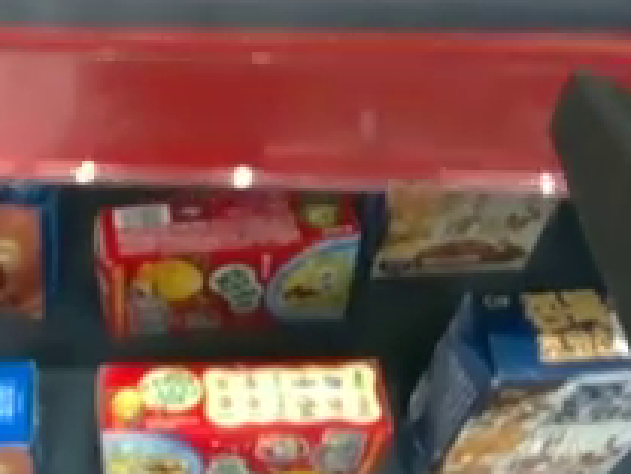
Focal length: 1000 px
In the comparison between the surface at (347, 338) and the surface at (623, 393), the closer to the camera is the surface at (623, 393).
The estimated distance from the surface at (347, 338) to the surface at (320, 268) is 0.059 m.
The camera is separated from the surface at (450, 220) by 0.625 m.
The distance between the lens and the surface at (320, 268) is 0.594 m.
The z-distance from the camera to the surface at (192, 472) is 0.555 m.
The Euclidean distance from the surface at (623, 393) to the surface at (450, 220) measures 0.154 m.
